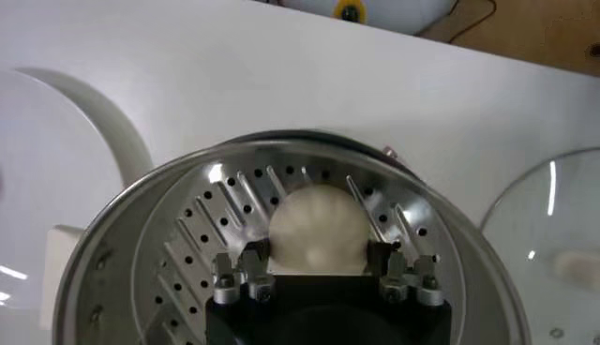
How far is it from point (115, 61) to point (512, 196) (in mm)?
513

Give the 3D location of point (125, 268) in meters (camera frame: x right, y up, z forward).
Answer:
(-0.144, -0.076, 0.246)

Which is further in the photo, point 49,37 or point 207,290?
point 49,37

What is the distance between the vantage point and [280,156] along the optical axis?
0.237 meters

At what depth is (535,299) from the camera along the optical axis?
39.8cm

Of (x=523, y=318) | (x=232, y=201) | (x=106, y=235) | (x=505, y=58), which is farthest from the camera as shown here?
(x=505, y=58)

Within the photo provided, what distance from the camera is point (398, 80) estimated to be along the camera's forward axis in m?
0.361

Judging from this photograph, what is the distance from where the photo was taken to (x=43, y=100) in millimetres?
373

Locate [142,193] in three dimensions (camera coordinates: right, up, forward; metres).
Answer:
(-0.099, -0.012, 0.189)

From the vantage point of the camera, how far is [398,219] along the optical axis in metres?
0.241

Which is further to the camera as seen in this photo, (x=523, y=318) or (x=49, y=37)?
(x=49, y=37)

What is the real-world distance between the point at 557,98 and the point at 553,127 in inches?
1.28

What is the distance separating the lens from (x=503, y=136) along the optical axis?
1.194 ft

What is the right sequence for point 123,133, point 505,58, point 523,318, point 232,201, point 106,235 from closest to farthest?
point 523,318 < point 106,235 < point 232,201 < point 505,58 < point 123,133

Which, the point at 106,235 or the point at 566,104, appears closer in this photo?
the point at 106,235

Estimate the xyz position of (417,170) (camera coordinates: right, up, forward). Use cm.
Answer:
(14.0, 0.5, 37.7)

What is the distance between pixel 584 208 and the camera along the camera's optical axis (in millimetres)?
374

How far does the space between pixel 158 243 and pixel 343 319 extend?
189 mm

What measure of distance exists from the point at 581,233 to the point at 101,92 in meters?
0.624

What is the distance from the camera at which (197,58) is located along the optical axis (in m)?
0.368

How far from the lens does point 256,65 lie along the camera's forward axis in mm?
366

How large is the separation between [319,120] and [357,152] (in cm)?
21.3

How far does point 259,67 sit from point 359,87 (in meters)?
0.122
